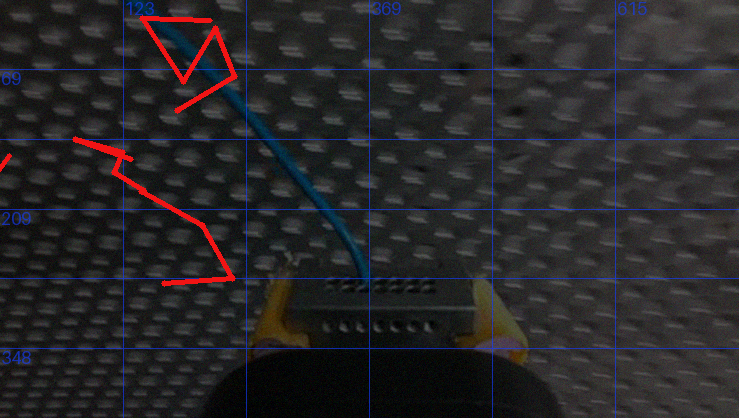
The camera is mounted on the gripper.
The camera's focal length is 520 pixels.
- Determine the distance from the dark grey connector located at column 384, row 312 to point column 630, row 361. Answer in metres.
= 0.198
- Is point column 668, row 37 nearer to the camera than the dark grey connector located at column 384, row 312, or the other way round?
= dark grey connector located at column 384, row 312
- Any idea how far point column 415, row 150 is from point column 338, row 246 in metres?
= 0.062
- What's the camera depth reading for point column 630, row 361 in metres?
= 0.260
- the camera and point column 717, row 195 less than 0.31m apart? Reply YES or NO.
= YES
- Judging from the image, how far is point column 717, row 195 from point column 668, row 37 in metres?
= 0.069
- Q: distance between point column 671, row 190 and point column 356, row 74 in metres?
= 0.134
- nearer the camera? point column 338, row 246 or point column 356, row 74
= point column 356, row 74
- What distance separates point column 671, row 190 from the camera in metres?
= 0.211
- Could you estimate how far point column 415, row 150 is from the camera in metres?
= 0.218
